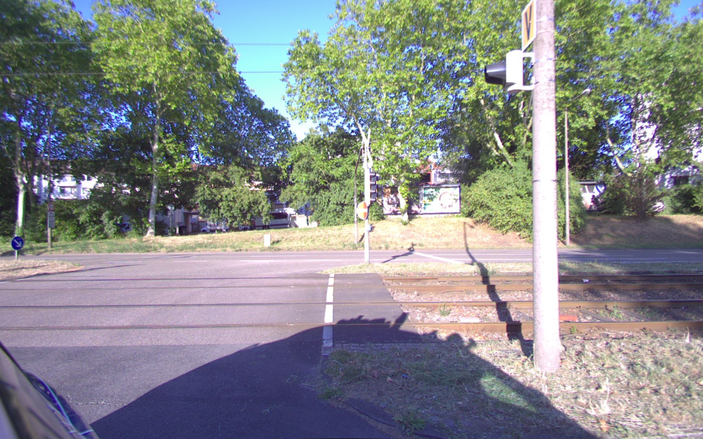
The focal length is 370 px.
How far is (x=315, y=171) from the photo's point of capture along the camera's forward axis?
33.9m

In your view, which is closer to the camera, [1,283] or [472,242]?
[1,283]

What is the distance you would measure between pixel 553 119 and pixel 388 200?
32673mm

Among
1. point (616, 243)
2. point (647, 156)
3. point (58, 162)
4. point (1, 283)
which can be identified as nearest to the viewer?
point (1, 283)

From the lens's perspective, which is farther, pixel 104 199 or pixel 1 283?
pixel 104 199

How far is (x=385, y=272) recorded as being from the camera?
10.9 meters

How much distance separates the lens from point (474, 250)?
24363 millimetres

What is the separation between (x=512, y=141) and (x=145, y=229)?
36.1m

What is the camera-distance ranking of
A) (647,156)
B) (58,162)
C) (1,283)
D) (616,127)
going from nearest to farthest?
(1,283) < (647,156) < (616,127) < (58,162)

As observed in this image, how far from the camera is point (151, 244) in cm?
2742

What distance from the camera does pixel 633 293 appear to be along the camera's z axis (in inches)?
329

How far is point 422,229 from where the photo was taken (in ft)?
97.4

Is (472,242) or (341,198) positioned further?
(341,198)

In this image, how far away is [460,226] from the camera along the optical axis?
30.5 meters

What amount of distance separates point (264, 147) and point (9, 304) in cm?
3222

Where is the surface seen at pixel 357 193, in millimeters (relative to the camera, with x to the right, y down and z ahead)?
(1014, -2038, 30974)

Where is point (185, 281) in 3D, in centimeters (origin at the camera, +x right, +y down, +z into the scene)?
(-431, 165, 981)

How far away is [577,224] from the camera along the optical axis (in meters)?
30.3

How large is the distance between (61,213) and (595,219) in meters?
50.4

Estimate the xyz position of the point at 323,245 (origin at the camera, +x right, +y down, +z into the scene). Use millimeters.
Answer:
(-1648, 1898, 26134)

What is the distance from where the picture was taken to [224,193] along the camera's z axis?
110ft

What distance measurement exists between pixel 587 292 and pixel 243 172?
32851mm

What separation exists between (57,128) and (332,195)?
28.2 metres
